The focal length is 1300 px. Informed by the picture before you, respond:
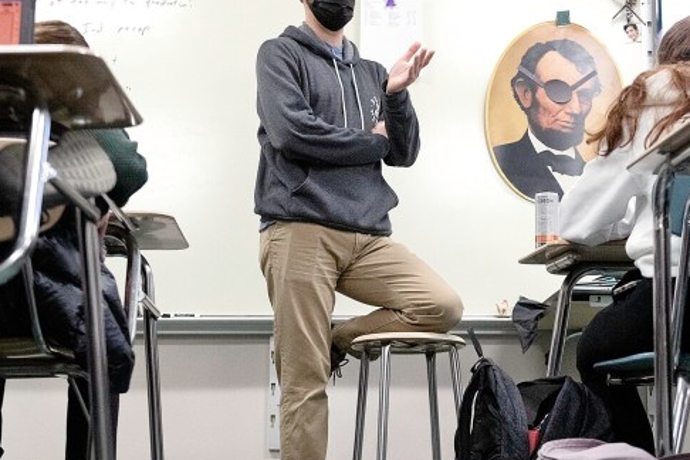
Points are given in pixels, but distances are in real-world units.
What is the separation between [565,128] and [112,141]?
6.35ft

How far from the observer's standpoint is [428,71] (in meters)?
4.33

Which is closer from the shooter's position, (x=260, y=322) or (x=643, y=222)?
(x=643, y=222)

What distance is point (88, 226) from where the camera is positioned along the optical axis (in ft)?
6.76

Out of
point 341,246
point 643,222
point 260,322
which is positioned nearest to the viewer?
point 643,222

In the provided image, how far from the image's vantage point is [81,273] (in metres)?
2.08

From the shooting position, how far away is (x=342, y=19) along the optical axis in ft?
12.0

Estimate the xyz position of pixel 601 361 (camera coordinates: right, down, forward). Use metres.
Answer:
(0.55, 0.28, 2.79)

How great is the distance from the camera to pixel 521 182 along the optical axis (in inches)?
168

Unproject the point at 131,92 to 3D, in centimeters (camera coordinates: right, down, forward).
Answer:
(-69, -44, 428)

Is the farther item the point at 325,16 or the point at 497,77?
the point at 497,77

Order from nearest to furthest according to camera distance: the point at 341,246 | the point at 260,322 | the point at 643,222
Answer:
1. the point at 643,222
2. the point at 341,246
3. the point at 260,322

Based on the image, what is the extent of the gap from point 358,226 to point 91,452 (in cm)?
139

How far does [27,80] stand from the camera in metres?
1.86

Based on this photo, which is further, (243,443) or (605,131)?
(243,443)

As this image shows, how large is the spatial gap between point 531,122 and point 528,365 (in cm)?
80

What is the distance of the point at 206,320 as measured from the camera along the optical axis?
4.13m

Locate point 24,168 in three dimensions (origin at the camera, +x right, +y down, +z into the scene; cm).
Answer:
(-43, -8, 178)

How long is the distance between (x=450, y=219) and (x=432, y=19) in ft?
2.21

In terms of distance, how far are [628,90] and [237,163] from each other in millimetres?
1706

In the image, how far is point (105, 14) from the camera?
4.30 meters

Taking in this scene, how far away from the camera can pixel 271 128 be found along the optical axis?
137 inches

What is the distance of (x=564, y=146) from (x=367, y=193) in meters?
1.03
